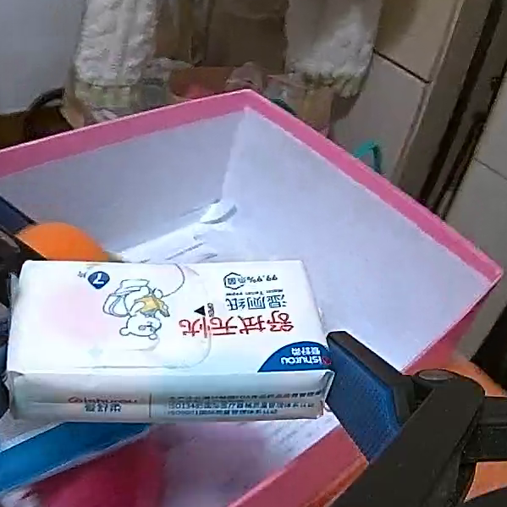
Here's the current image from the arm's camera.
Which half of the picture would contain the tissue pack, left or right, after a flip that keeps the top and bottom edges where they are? right
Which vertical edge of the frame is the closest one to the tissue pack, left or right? left
